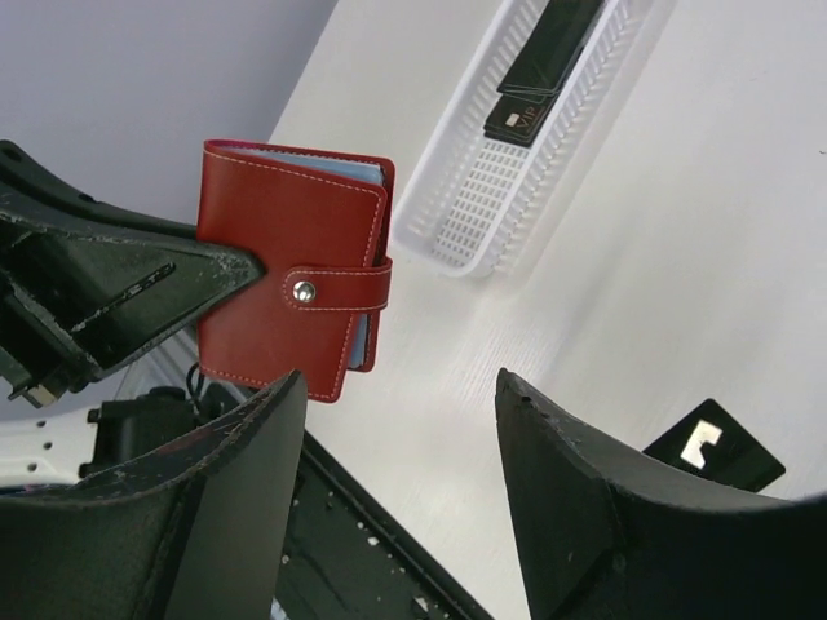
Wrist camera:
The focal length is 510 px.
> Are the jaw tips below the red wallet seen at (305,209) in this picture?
Yes.
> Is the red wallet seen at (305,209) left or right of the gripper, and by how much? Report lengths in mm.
Roughly 40 mm to the left for the red wallet seen at (305,209).
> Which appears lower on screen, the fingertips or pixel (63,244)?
In the image, the fingertips appear lower than pixel (63,244).
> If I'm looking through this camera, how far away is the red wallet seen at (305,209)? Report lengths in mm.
Looks like 205 mm.
